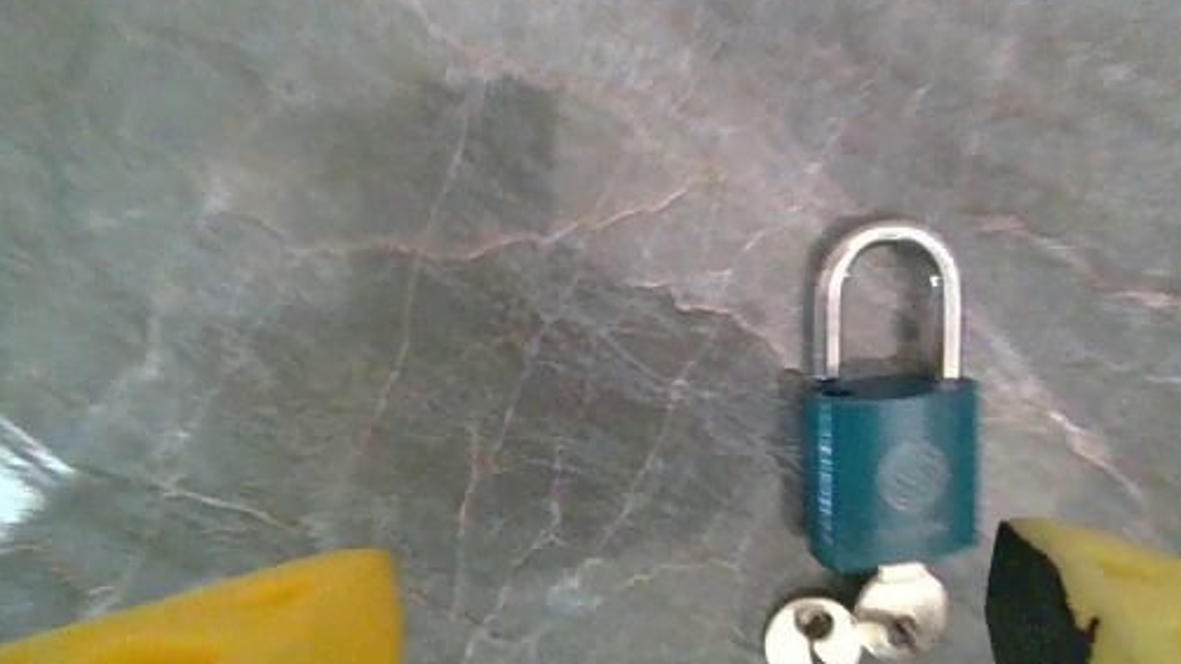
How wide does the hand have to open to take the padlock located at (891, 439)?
The physical width of the padlock located at (891, 439) comes out to 2.4cm.

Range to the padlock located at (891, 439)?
Looking through the camera, the padlock located at (891, 439) is about 12.7cm away.

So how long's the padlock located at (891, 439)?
The actual length of the padlock located at (891, 439) is close to 4.8cm.

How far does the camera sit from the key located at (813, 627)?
The camera is separated from the key located at (813, 627) by 13.7cm.

